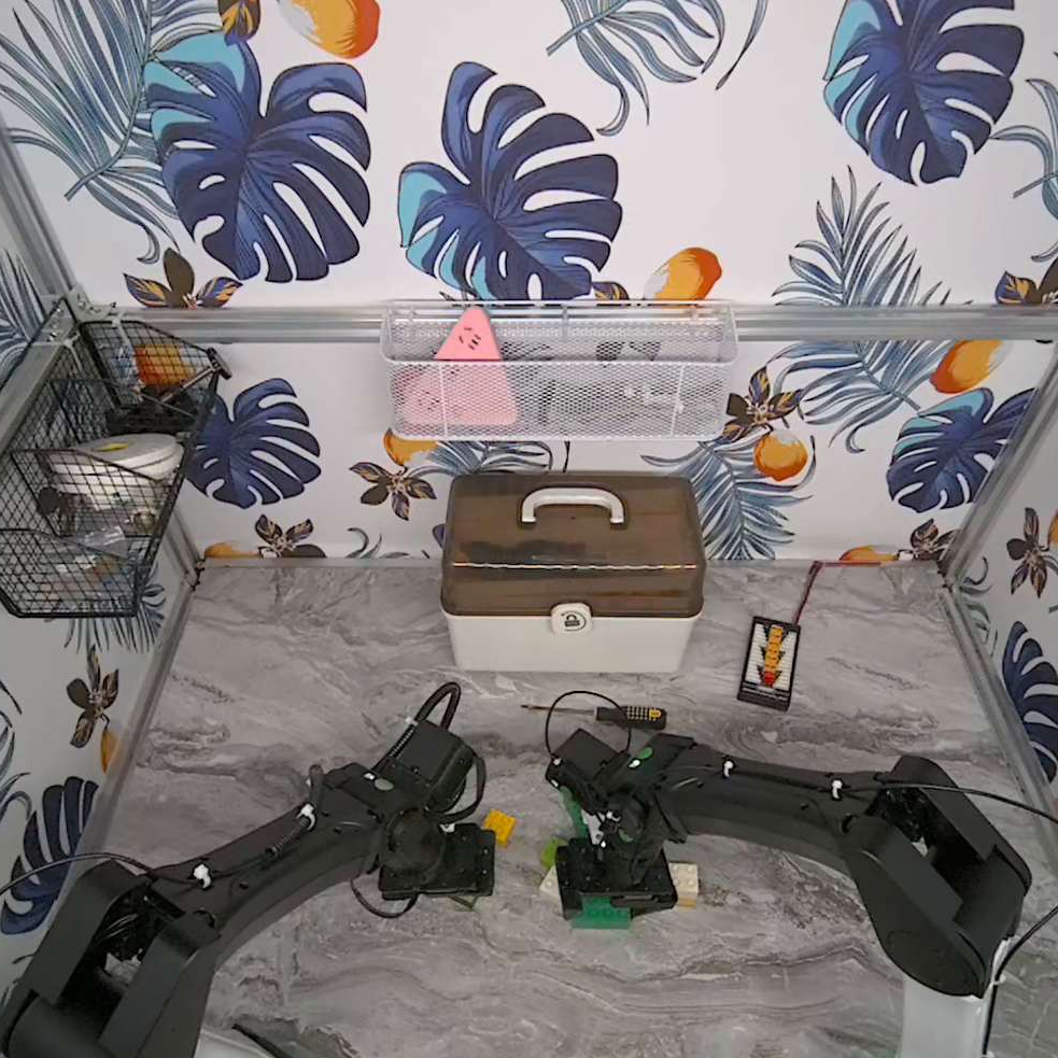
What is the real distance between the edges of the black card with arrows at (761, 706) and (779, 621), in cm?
13.6
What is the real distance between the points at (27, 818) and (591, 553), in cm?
72.1
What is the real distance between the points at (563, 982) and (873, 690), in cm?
57.5
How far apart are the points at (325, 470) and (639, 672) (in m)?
0.53
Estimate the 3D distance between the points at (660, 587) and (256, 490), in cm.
61.1
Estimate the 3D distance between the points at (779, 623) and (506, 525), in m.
0.42
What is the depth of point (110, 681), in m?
1.07
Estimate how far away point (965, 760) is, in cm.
102.0
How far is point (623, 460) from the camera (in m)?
1.13
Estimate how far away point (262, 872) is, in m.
0.52
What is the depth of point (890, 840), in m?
0.49
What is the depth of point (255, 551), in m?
1.27
